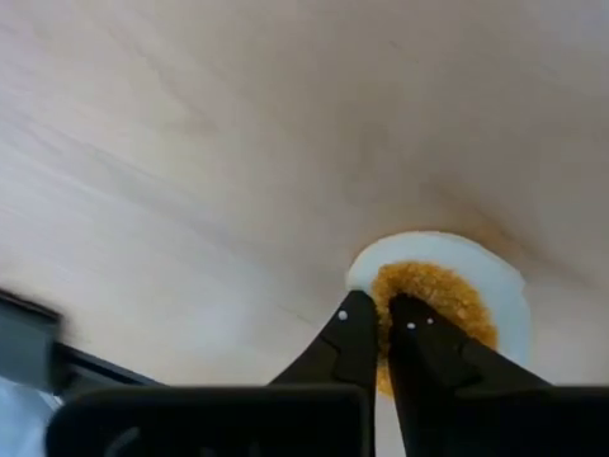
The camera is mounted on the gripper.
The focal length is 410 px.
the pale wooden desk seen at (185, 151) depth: 0.086 meters
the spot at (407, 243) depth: 0.085 meters
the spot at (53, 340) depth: 0.128 meters
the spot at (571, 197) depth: 0.073 meters
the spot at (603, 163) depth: 0.069 meters
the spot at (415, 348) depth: 0.073 meters
